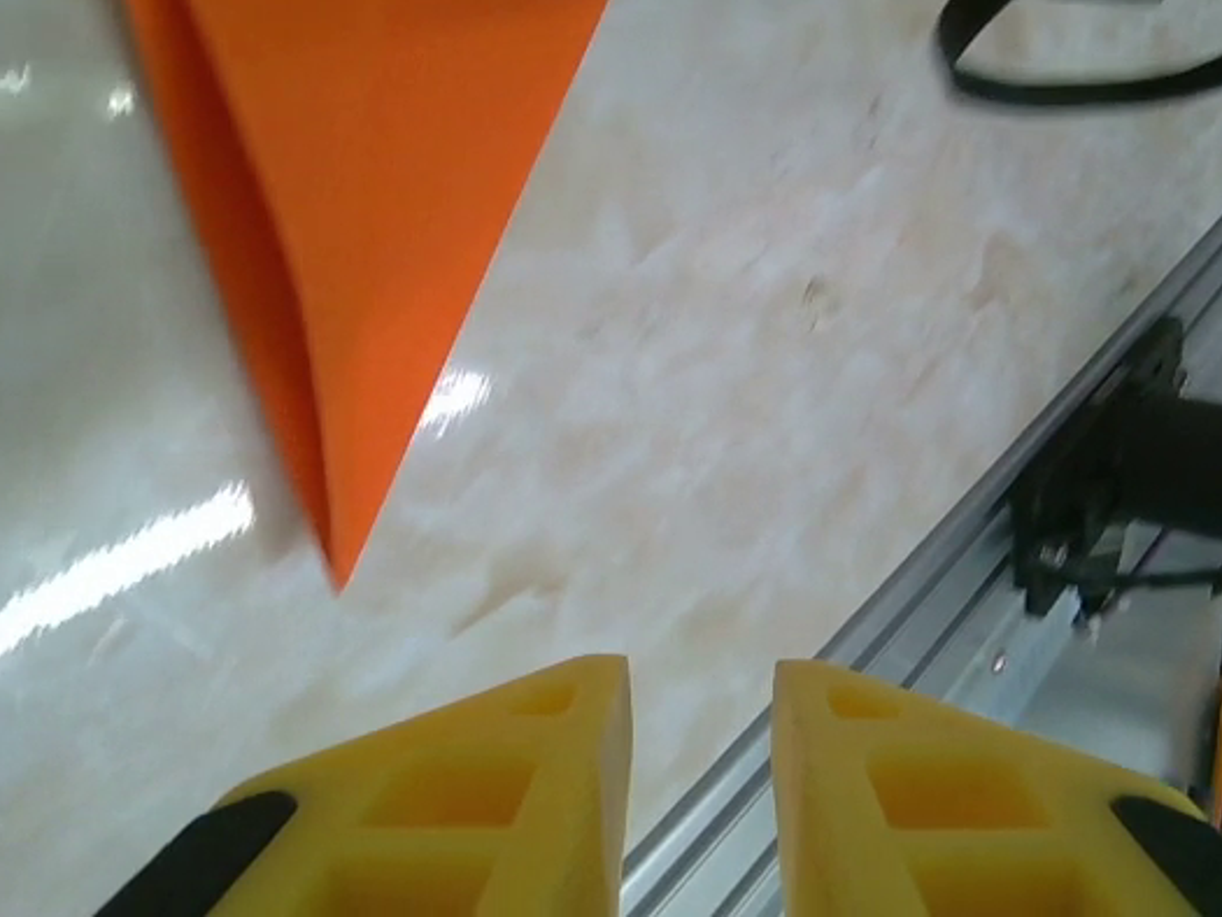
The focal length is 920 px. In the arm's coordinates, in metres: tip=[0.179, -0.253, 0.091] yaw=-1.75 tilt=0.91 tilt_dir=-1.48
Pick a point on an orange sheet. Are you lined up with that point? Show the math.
Orange sheet: at (364, 33)
Going straight down, the gripper lands at: (314, 509)
Error right in the picture: about 0.016 m
Error up in the picture: about 0.071 m
Picture right, in the arm's axes = (cos(yaw), sin(yaw)) = (cos(-1.75), sin(-1.75)) = (-0.178, -0.984)
Picture up, in the arm's axes = (-sin(yaw), cos(yaw)) = (0.984, -0.178)
Move = error right * picture right + error up * picture up = 0.016 * (-0.178, -0.984) + 0.071 * (0.984, -0.178) = (0.067, -0.028) m
Target = tip + move = (0.179, -0.253) + (0.067, -0.028) = (0.246, -0.281) m
Length of the move = sqrt(0.067^2 + (-0.028)^2) = 0.073 m
Lined up (within 0.02 m)? 0.073 >= 0.02, so no
